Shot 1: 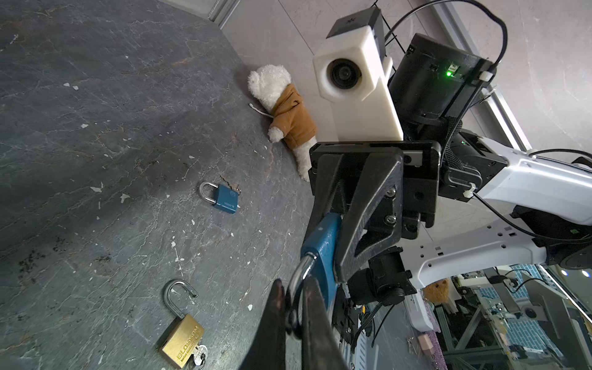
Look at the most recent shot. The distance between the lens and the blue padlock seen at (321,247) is 10.2 cm.
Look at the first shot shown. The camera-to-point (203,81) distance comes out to 44.3 cm.
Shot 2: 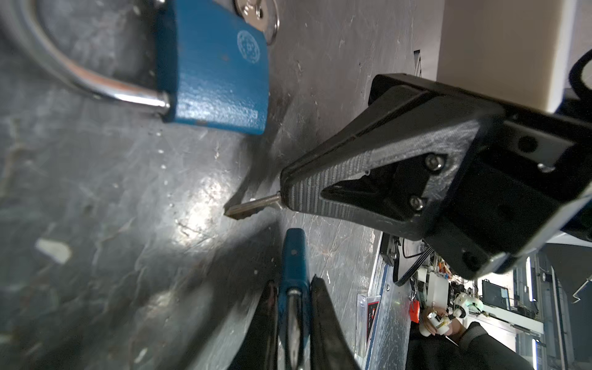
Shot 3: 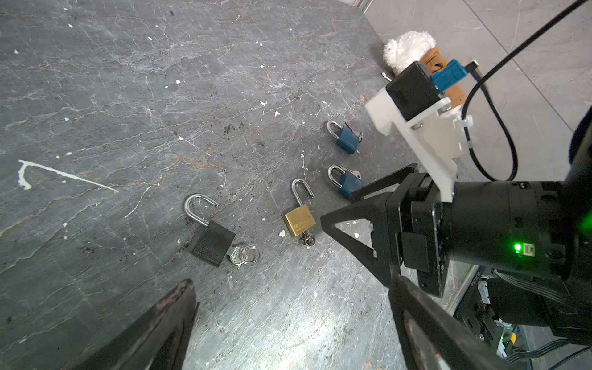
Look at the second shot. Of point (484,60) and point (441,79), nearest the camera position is point (484,60).
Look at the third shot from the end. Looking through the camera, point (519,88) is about 50.1 cm away.
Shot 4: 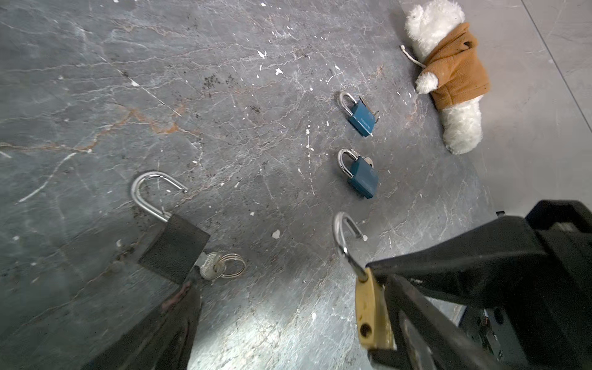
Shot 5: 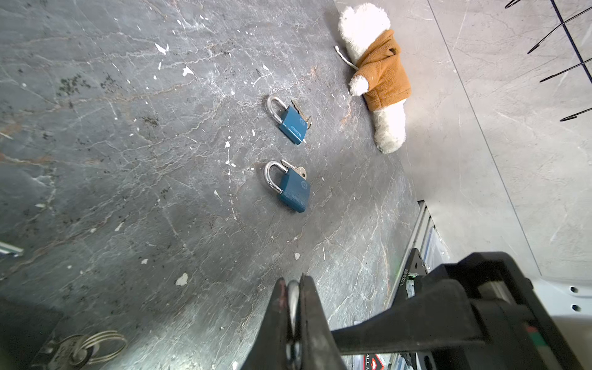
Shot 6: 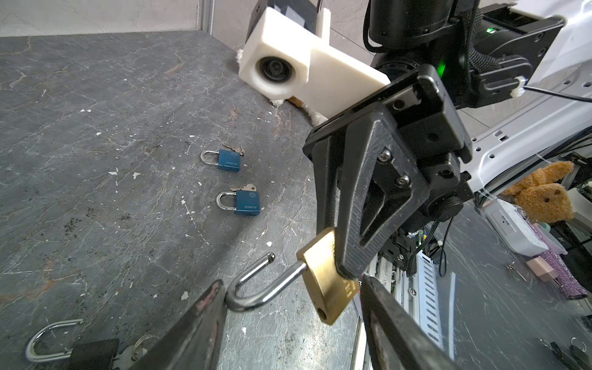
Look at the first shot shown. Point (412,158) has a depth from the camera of 15.0 cm.
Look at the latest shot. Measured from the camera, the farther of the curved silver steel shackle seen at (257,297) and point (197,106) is point (197,106).
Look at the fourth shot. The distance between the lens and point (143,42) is 16.5 cm.
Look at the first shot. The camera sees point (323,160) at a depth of 16.1 cm.
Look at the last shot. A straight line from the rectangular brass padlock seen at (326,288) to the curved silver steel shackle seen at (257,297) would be 3.3 cm long.
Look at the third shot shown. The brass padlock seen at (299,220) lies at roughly 24.8 cm from the camera.
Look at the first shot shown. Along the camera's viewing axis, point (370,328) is 47.6 cm out.
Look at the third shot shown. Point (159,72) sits 25.4 cm from the camera.
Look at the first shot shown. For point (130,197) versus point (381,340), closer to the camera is point (130,197).
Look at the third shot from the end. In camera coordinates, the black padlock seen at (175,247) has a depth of 12.8 cm.
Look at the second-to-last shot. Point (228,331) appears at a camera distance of 15.6 cm.
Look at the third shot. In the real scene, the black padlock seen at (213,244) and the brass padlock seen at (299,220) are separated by 9.8 cm, point to point.
